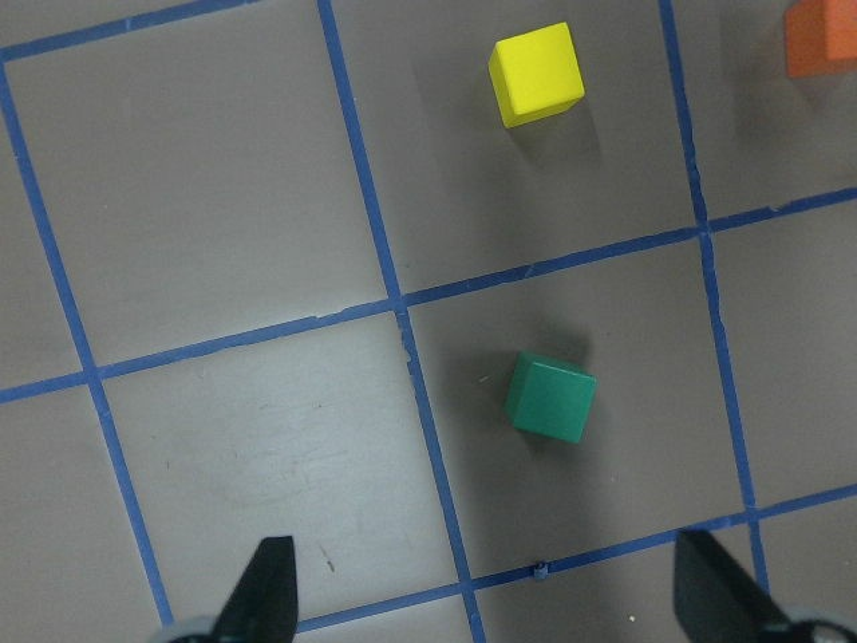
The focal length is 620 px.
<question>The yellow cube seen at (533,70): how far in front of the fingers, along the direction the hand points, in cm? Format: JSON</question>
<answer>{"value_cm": 27.5}</answer>
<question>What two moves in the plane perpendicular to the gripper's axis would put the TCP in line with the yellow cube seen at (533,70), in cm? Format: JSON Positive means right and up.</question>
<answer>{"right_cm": 5.3, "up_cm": 19.6}</answer>
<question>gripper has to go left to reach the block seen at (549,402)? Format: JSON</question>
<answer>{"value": false}</answer>
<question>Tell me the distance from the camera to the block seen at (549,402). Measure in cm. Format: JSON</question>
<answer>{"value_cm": 44.0}</answer>
